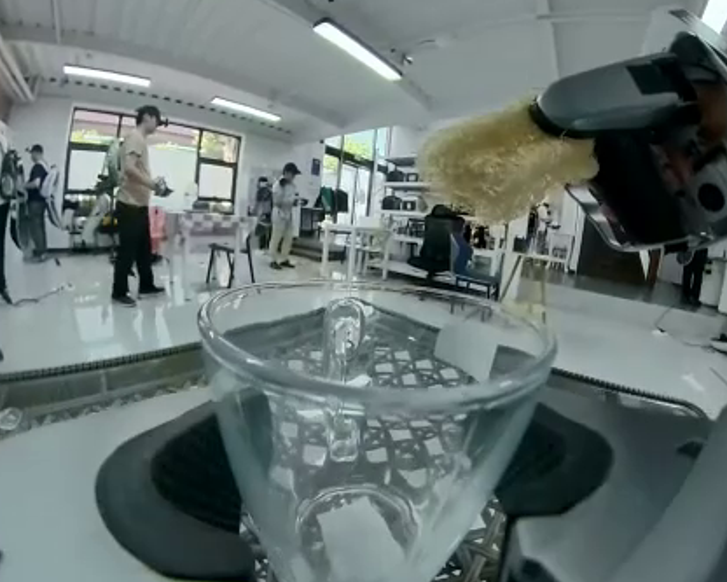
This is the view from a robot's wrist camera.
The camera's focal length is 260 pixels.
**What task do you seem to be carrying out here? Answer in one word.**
Cleaning

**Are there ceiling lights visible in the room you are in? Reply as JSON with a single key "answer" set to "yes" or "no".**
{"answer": "yes"}

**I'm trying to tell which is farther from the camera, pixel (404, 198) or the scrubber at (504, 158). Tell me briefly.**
Pixel (404, 198), it's more distant.

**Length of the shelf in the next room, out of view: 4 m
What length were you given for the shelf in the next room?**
4 m

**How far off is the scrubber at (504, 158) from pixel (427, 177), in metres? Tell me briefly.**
They're about 0.03 m apart.

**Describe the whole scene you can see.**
A clear glass vessel stands in the foreground, with a bristly, pale yellow object held by a dark gripper above and to its right. Behind it is a bright room with a glossy pale floor, long ceiling lights and large windows. Several people are standing around among tables, seats and shelves.

